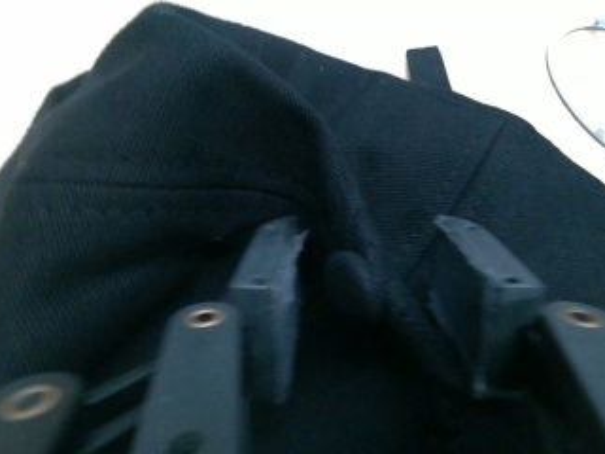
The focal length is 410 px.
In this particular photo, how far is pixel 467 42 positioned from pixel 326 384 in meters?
0.222

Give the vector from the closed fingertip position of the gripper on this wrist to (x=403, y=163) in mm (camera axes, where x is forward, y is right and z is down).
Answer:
(17, 17, -28)

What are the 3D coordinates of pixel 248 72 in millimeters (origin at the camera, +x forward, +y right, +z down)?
(97, -12, -36)

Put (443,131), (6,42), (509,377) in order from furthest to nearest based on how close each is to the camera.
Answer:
(6,42) → (443,131) → (509,377)

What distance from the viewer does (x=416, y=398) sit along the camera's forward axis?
0.092 meters

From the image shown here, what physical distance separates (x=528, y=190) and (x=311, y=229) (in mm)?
78

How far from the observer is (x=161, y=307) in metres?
0.094

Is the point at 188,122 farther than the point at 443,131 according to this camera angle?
No

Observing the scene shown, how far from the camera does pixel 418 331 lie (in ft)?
0.305

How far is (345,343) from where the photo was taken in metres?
0.099

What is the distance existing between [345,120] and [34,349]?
0.109 m

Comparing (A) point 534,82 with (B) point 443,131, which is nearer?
(B) point 443,131

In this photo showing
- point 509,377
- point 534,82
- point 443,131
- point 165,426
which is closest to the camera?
point 165,426

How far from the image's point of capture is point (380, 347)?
9.9cm

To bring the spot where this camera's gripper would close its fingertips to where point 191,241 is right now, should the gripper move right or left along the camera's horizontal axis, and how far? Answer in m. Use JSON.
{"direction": "left", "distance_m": 0.041}

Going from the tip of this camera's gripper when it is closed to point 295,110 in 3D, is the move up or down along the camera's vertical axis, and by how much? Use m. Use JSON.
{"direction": "up", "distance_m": 0.035}

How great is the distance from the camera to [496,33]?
24.5 centimetres

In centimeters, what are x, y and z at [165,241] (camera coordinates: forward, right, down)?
(9.5, -3.1, 0.3)

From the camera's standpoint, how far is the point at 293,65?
0.470 ft

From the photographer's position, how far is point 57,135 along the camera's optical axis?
0.088 metres

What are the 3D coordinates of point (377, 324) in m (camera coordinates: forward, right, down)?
(0.100, 0.018, 0.024)

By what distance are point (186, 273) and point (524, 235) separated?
0.098m

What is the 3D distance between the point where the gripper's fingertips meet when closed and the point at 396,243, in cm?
1.4

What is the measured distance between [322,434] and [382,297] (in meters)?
0.033

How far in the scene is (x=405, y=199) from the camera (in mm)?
125

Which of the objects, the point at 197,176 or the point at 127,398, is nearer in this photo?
the point at 127,398

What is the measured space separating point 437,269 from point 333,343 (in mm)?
31
